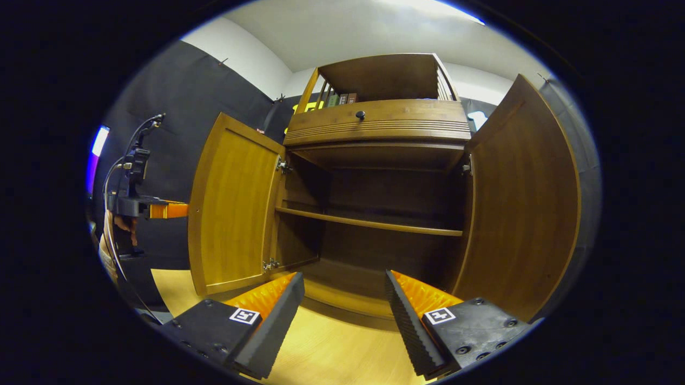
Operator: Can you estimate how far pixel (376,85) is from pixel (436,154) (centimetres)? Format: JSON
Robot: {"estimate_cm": 66.1}
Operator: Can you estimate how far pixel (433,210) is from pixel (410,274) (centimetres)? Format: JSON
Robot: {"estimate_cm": 33.9}
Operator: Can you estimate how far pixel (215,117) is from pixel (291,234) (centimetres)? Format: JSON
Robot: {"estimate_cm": 90.5}
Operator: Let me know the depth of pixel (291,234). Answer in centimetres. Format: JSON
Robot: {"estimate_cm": 62.7}
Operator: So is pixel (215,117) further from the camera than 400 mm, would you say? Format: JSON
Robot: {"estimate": true}
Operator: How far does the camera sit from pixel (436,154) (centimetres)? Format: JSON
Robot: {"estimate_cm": 42.1}
